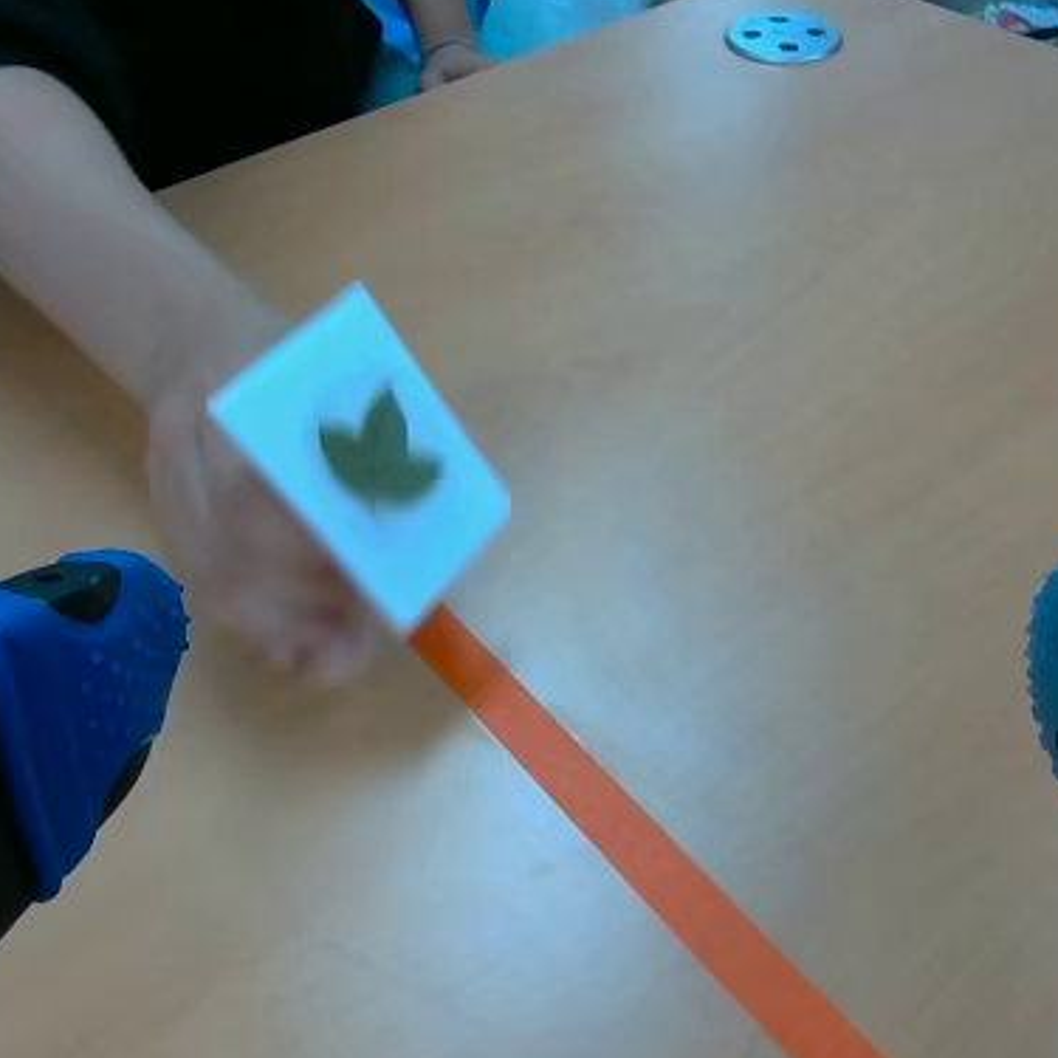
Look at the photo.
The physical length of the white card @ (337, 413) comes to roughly 9.3 centimeters.
